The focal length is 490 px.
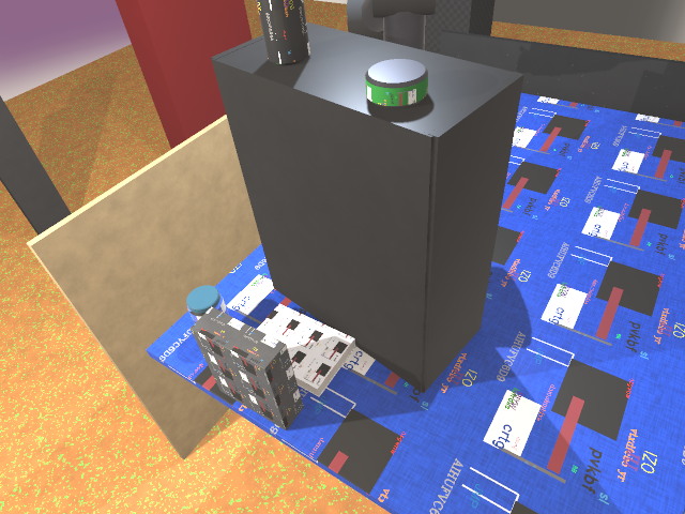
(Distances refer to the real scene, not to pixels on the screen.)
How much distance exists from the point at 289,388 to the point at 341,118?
0.502 m

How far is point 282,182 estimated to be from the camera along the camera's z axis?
909 millimetres

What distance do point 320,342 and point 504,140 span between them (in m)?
0.569

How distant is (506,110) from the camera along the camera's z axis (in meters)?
0.702

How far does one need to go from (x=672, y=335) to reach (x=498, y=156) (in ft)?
2.073

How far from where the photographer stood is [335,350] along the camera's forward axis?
1047 mm

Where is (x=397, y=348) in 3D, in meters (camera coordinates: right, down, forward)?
(0.108, 0.180, 0.959)

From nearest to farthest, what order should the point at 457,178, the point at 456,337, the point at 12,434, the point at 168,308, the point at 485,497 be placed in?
1. the point at 457,178
2. the point at 485,497
3. the point at 456,337
4. the point at 168,308
5. the point at 12,434

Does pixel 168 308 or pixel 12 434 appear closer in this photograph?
pixel 168 308

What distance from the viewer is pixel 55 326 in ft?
7.929

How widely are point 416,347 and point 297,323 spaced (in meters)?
0.318

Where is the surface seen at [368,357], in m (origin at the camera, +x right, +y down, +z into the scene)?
(0.057, 0.219, 1.066)

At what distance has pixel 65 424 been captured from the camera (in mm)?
2015

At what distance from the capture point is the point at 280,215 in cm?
98.7

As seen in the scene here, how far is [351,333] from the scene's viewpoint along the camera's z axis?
1068mm

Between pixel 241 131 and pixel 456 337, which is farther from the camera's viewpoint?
pixel 456 337

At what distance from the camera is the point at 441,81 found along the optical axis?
2.292 feet

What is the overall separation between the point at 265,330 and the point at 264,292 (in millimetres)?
150

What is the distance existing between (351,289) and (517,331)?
0.403 metres

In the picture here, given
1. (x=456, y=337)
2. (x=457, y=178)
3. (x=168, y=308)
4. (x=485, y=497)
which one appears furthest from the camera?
(x=168, y=308)

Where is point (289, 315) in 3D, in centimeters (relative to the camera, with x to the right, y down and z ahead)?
(-12.3, 13.5, 113.0)

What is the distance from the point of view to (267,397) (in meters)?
0.895
